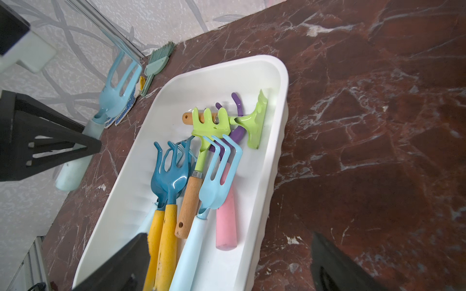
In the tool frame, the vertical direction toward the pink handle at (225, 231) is down.
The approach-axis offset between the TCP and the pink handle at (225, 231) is 68 mm.
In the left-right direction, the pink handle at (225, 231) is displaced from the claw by 3 mm to the left.
